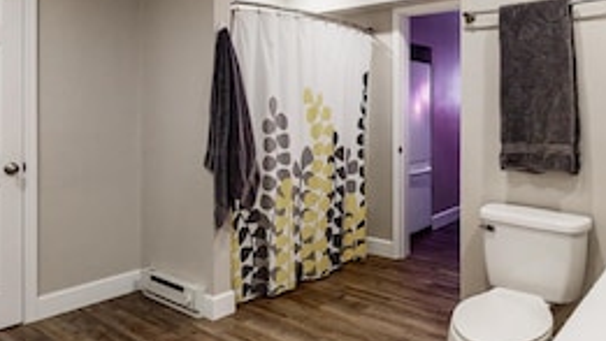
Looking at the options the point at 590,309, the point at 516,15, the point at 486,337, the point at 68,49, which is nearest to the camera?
the point at 590,309

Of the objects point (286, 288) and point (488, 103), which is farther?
point (286, 288)

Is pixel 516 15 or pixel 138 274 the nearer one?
pixel 516 15

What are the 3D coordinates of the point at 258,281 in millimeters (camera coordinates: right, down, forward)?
(-230, 664, 3278)

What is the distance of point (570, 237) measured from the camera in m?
1.90

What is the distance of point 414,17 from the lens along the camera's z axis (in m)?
4.22

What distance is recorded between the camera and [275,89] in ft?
10.7

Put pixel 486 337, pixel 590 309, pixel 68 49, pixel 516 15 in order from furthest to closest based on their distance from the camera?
pixel 68 49
pixel 516 15
pixel 486 337
pixel 590 309

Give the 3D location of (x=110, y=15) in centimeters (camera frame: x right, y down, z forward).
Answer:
(-115, -99, 322)

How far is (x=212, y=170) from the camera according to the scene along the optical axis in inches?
116

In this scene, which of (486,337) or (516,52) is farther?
(516,52)

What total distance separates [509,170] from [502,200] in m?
0.14

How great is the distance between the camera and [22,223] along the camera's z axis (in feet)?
9.91

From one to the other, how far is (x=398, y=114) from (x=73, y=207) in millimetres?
2336

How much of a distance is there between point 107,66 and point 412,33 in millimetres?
2473

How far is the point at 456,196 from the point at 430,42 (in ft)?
5.46

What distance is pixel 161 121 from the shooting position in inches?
131

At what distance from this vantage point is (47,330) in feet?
9.72

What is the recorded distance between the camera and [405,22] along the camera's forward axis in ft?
12.6

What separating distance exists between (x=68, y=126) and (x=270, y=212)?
1.29 meters

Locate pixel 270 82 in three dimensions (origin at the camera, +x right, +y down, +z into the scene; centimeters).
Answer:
(-17, -58, 323)

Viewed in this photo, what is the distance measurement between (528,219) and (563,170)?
249 millimetres

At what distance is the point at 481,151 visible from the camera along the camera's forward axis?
2.27 meters
